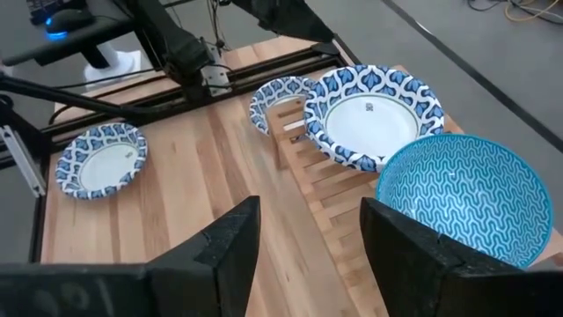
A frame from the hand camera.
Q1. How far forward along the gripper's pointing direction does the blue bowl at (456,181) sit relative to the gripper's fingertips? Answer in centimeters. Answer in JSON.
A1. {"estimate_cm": 12.9}

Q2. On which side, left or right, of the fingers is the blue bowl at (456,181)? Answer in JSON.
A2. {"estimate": "right"}

